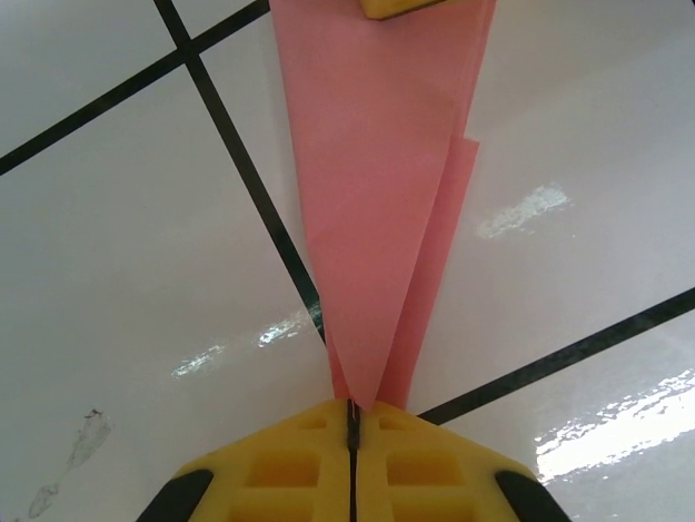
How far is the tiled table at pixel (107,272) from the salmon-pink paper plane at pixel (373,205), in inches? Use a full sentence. Measured in 3D, the distance from the tiled table at pixel (107,272) to the salmon-pink paper plane at pixel (373,205) is 2.6 inches.
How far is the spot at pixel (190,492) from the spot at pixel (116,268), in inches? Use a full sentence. Measured in 3D, the distance from the spot at pixel (190,492) to the spot at pixel (116,268) is 2.6 inches.
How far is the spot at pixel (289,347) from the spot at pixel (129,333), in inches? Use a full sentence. Measured in 3D, the distance from the spot at pixel (289,347) to the spot at pixel (129,333) is 1.6 inches.
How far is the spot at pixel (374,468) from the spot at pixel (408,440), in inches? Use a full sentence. Measured in 3D, the distance from the spot at pixel (374,468) to the spot at pixel (408,440) is 0.4 inches.
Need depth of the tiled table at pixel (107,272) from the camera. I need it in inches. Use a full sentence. Along the camera's viewing axis, the tiled table at pixel (107,272) is 4.2 inches out.
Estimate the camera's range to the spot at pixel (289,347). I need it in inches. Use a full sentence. The range from the camera to the spot at pixel (289,347) is 4.0 inches.
